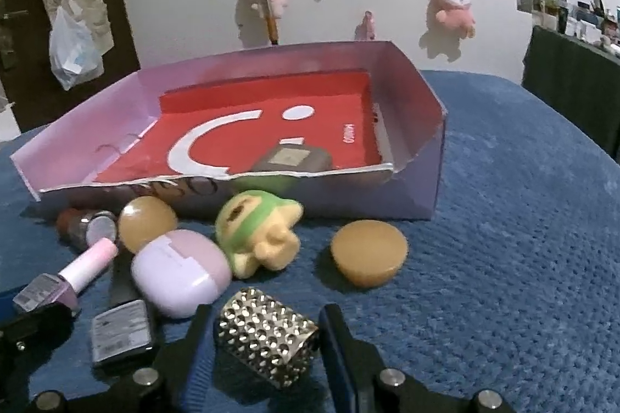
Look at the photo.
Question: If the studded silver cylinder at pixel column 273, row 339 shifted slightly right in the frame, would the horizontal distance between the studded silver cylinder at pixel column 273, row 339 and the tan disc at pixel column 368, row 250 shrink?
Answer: yes

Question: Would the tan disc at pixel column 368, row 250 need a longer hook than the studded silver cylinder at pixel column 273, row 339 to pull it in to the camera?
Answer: yes

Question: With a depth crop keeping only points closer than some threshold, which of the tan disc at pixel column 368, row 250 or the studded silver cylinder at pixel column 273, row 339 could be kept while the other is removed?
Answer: the studded silver cylinder

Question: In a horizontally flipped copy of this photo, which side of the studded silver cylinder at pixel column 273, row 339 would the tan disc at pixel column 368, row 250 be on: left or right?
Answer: left

